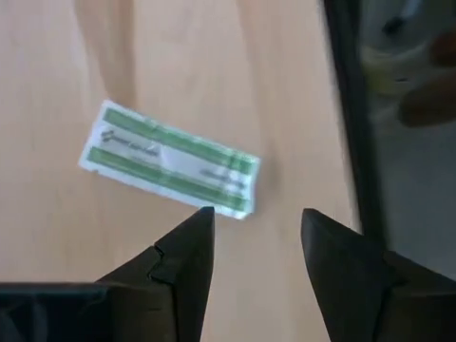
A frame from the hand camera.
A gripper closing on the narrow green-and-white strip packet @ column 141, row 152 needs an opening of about 3 cm.
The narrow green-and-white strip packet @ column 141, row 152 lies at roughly 15 cm from the camera.
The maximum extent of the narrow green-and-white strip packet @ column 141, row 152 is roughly 9 cm.
